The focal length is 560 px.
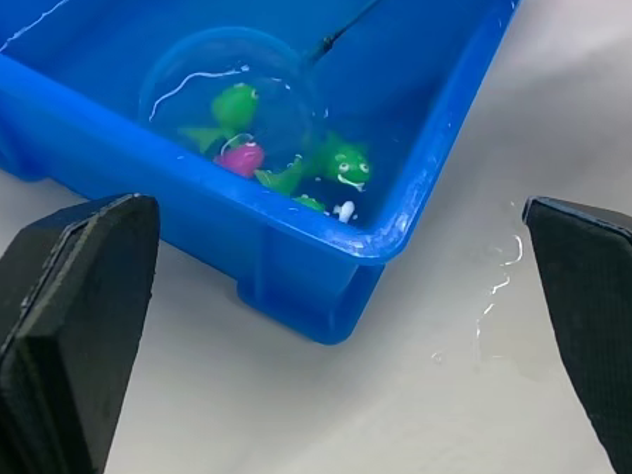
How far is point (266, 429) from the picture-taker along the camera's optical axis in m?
0.20

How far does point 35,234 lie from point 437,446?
17.4cm

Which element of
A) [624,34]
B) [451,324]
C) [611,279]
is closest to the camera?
[611,279]

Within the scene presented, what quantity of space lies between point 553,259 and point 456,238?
0.15 metres

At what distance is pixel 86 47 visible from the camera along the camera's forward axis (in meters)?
0.25

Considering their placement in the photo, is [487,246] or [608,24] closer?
[487,246]

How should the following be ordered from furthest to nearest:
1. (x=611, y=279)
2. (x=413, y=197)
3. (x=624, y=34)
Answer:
(x=624, y=34)
(x=413, y=197)
(x=611, y=279)

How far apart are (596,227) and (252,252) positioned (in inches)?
4.95

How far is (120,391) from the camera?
7.7 centimetres

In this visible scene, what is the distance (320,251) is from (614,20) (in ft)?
0.97

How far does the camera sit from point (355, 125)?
24.4cm

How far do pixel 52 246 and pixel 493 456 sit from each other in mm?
185

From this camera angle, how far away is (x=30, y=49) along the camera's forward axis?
0.772 ft

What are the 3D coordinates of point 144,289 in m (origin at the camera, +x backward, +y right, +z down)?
(-0.090, -0.028, 0.009)

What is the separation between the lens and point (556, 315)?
0.287ft

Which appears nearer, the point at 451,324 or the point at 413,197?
the point at 413,197

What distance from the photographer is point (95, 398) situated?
0.219 feet

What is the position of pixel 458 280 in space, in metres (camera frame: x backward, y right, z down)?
(-0.234, 0.060, 0.018)

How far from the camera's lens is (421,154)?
0.17 meters

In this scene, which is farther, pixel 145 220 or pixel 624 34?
pixel 624 34

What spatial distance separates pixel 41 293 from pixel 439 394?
17.9 cm

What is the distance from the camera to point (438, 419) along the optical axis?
0.21m

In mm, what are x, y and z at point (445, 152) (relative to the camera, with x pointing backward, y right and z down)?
(-174, 40, -27)
